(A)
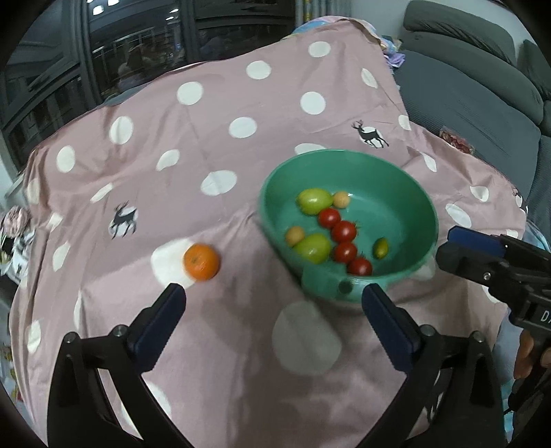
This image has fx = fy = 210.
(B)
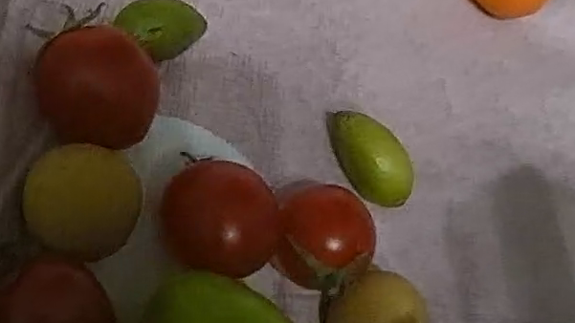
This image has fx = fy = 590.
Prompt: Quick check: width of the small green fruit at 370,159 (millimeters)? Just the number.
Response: 20

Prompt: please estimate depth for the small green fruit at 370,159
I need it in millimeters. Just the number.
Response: 174

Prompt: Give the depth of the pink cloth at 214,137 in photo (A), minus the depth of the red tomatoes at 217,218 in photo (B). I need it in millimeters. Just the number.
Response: 334

